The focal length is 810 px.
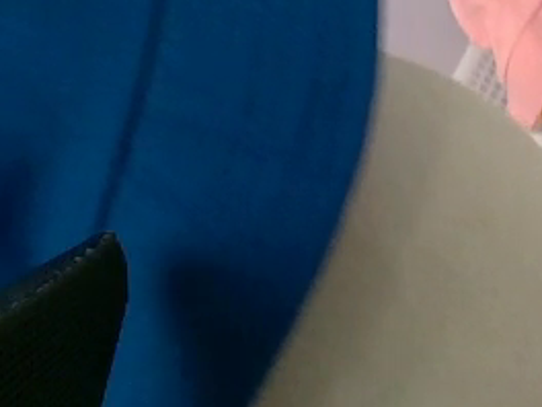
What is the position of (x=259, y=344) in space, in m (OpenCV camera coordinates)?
(-0.002, 0.028, 0.163)

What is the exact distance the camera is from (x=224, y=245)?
0.167m

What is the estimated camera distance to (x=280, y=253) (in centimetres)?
16.5

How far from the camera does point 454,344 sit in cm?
18.9

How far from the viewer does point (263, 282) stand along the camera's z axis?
6.47 inches

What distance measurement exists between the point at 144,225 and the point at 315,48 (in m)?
0.051

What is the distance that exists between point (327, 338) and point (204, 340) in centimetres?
3.1

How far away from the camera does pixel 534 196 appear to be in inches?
8.08

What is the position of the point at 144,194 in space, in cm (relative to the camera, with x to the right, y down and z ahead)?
(-2.6, -0.2, 17.1)

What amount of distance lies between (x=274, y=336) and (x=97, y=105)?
6.3 centimetres

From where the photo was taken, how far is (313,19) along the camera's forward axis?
172 millimetres

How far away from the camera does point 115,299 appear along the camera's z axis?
0.486 ft

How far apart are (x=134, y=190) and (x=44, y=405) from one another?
6.3 centimetres

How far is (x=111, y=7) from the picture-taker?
0.182 metres

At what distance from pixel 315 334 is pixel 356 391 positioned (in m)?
0.016

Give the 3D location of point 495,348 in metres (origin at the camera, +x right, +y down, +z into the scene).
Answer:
(0.054, 0.035, 0.191)

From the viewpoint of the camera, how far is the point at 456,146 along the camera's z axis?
0.201 m

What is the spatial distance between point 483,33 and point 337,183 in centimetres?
63.8
